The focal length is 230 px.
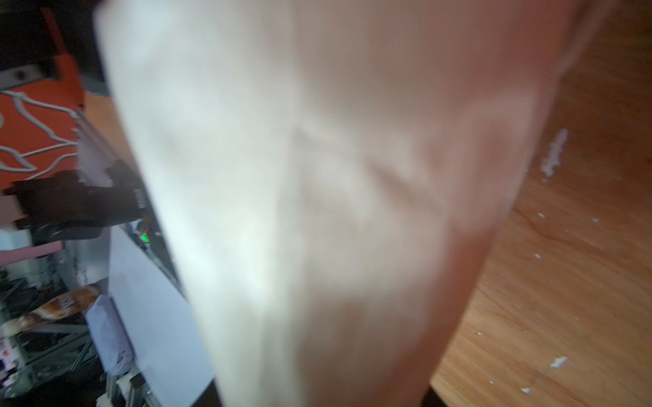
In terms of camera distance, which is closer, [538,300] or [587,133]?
[587,133]

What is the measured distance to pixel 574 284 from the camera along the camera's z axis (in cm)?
15.4

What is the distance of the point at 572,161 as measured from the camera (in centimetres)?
14.5

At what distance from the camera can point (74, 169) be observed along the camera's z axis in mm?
595

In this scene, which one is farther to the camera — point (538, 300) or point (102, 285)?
point (102, 285)

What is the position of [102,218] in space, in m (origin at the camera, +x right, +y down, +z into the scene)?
(-0.348, 0.031, 0.366)

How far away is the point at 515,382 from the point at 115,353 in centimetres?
78.8

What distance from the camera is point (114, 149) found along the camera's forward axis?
1.534 ft

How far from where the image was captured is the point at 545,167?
15.2 cm

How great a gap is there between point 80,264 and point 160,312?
47.6 centimetres

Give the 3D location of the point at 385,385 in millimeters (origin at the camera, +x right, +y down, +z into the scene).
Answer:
(20, 52, 68)

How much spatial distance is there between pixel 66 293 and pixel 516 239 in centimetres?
94.7

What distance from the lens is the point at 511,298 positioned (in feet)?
0.565

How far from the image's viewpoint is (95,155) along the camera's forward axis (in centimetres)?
51.8

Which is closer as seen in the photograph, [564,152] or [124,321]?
[564,152]

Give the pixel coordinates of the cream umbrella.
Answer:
(317, 176)

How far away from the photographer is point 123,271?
21.42 inches

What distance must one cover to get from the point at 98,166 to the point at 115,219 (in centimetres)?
22.5
